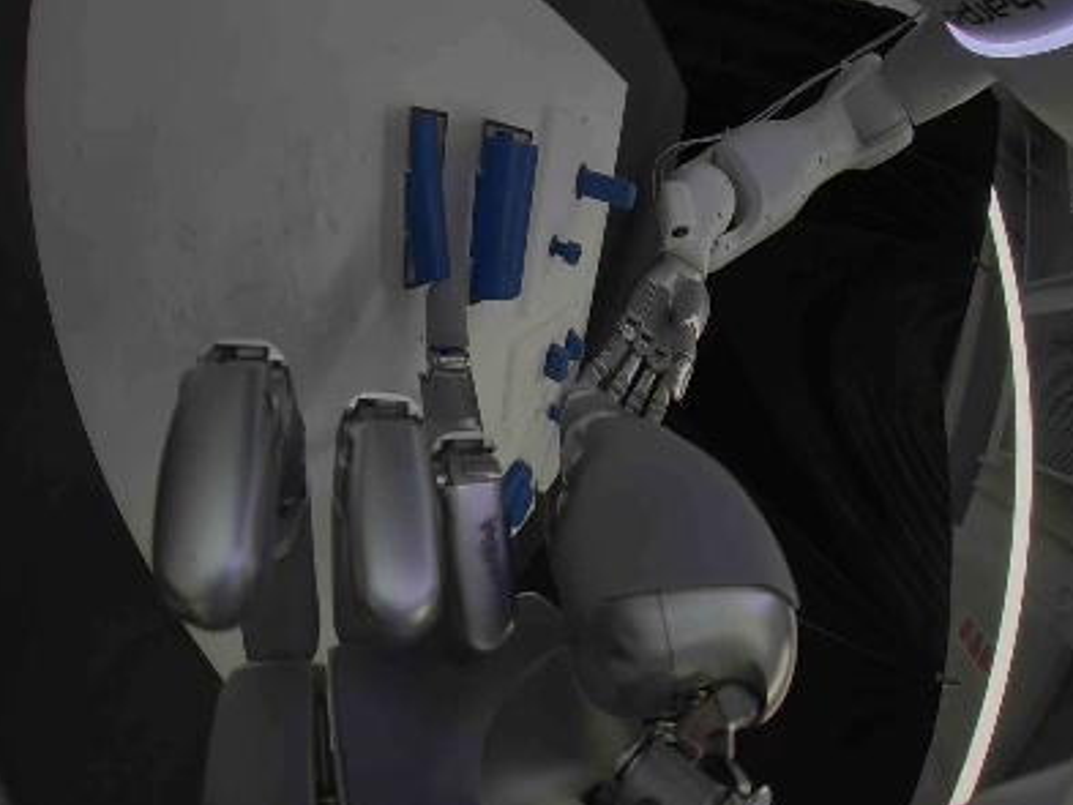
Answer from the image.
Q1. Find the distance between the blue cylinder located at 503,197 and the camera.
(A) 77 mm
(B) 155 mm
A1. (B) 155 mm

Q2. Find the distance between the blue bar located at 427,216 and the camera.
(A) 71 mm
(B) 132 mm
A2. (B) 132 mm

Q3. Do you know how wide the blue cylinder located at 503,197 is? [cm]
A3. 2.5 cm

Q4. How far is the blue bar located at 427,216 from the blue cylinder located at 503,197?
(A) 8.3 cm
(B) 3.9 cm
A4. (B) 3.9 cm

